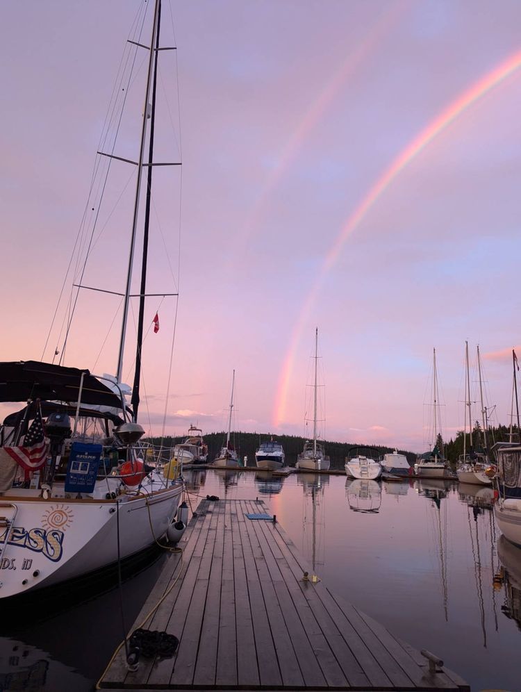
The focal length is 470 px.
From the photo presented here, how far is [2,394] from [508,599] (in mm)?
10892

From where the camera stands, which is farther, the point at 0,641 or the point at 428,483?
the point at 428,483

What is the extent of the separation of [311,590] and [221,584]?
143cm

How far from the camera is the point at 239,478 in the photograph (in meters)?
41.9

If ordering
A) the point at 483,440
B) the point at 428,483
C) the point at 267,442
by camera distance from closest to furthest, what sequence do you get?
the point at 428,483
the point at 267,442
the point at 483,440

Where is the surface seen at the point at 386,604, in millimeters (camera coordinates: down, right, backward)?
(4614, 2248, -8359)

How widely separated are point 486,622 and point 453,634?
3.23ft

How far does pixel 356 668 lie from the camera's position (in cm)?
468

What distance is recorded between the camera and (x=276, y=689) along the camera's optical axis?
14.0ft

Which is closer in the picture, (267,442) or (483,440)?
(267,442)

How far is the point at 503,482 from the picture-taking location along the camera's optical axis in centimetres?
1536

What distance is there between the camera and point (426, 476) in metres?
50.8

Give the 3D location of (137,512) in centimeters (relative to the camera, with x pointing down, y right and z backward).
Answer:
(323, -238, -911)

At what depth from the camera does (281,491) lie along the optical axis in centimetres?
3006

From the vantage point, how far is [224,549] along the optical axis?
10.3 meters

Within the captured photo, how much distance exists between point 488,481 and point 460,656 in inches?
1509

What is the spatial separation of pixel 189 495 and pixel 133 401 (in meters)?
11.0

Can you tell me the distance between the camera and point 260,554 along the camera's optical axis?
392 inches

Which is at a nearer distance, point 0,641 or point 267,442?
point 0,641

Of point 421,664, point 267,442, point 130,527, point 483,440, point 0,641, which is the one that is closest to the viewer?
point 421,664

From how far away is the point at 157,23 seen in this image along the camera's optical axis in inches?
697

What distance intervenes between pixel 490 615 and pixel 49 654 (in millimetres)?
6972

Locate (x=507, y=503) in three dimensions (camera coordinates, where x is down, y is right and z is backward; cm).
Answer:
(479, 752, -1428)
